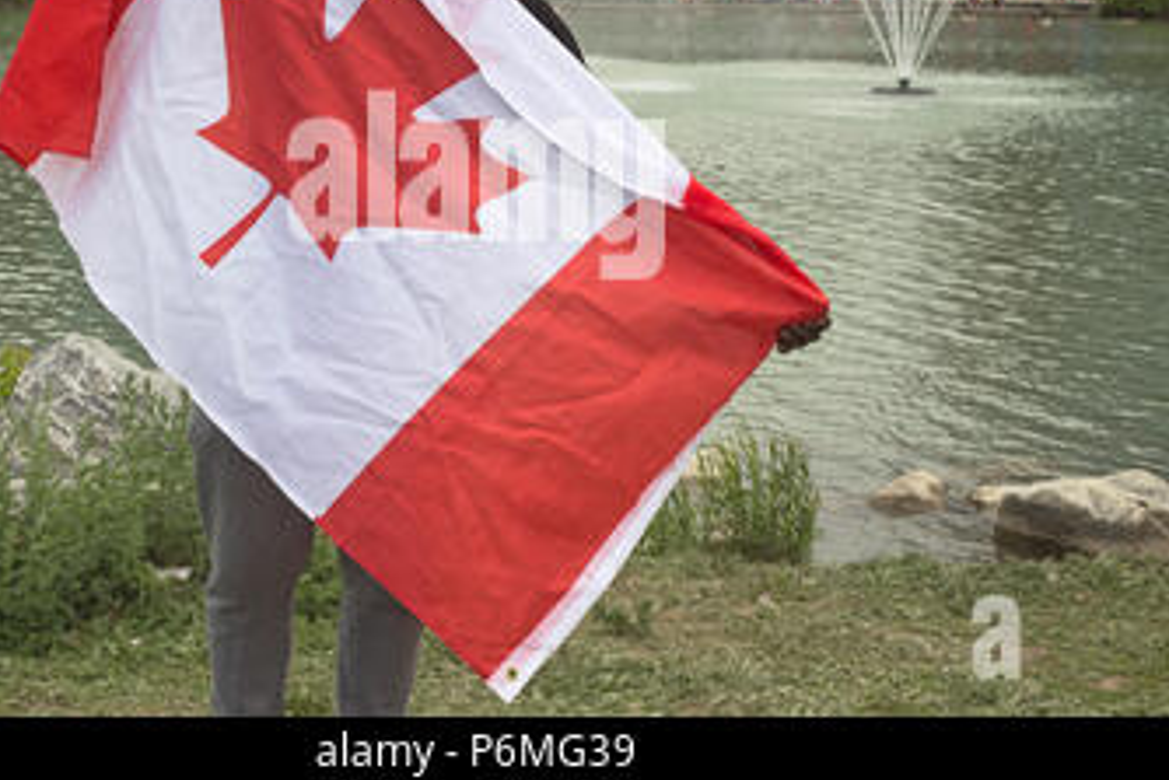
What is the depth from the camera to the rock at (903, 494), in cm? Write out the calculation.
Edge pixels: (869, 499), (947, 494)
Actual size parallel to the image plane ≈ 34.4 cm
Size in the image = √((947 - 869)² + (499 - 494)²) = 78 px
Focal length ≈ 2080 px
Distance = focal length · actual size / size in the image = 2080 · 34.4 / 78 = 917.3 cm
